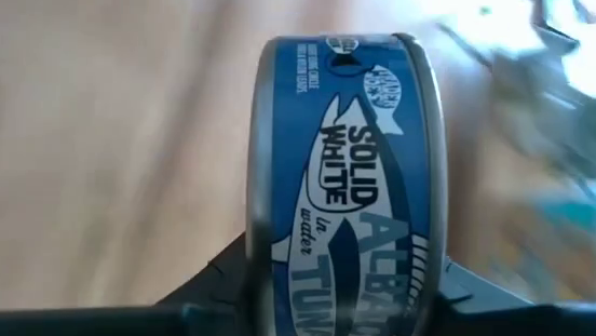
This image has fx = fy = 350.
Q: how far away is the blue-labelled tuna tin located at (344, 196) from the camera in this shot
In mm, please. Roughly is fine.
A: 63
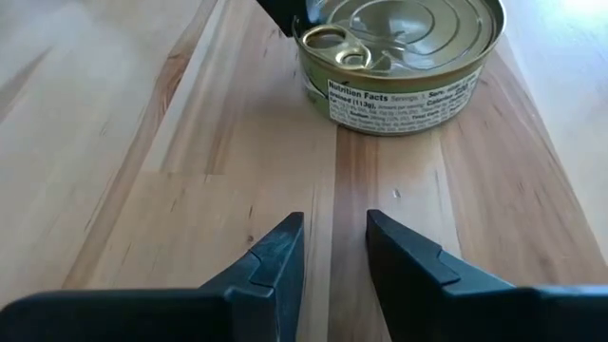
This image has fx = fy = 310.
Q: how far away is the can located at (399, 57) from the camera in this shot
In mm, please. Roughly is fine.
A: 122
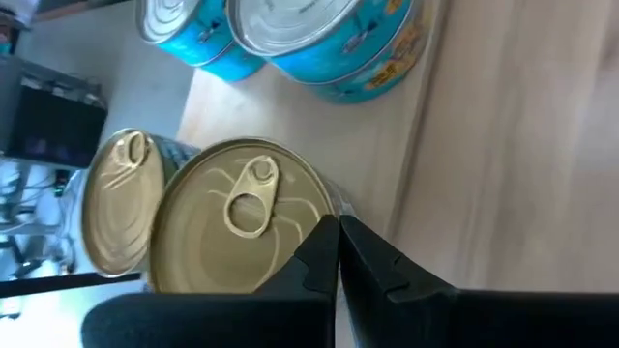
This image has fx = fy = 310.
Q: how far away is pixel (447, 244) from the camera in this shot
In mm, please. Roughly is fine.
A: 185
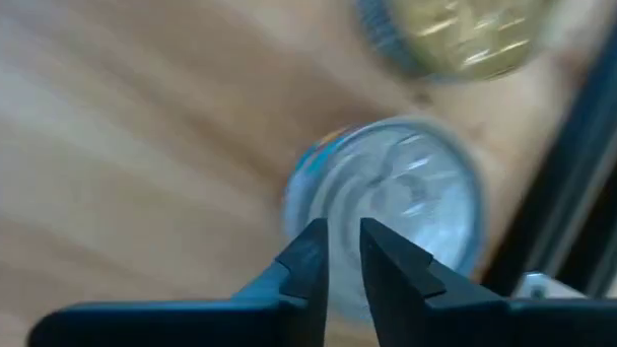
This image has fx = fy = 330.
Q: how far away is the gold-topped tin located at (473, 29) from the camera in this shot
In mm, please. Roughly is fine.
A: 136
